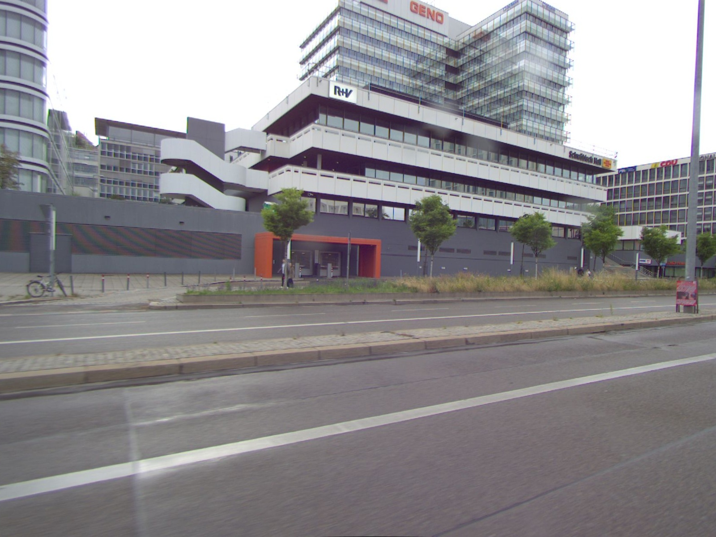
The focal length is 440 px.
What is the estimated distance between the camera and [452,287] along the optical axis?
82.0 ft

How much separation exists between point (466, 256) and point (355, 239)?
1846 centimetres

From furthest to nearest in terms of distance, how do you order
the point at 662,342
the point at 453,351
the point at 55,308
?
the point at 55,308 > the point at 662,342 > the point at 453,351

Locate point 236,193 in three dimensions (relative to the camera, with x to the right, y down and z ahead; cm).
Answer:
(-1394, -829, 5122)

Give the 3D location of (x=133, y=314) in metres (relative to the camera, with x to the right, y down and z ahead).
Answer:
(-7.22, 1.42, 14.51)

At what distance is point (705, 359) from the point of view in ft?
24.6

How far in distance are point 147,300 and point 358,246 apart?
29.0 m

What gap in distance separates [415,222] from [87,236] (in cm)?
2498

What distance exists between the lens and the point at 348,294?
2147cm

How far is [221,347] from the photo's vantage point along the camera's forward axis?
7.18 m

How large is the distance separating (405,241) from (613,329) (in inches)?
1479

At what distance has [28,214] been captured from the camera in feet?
107

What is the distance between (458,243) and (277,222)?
34.5 meters

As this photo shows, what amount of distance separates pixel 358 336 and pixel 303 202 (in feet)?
46.6

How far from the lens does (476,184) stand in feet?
178

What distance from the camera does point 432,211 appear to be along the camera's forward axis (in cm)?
2675

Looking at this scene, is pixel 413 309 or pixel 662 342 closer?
pixel 662 342

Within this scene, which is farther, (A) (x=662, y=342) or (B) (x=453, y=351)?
(A) (x=662, y=342)

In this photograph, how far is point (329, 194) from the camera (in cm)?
4476

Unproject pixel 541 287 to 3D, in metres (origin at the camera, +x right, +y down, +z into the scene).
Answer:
(12.21, 1.22, 28.72)

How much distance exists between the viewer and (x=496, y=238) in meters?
56.1

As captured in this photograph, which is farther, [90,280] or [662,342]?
[90,280]

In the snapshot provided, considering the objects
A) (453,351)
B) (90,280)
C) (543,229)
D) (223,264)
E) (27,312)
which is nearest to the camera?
(453,351)
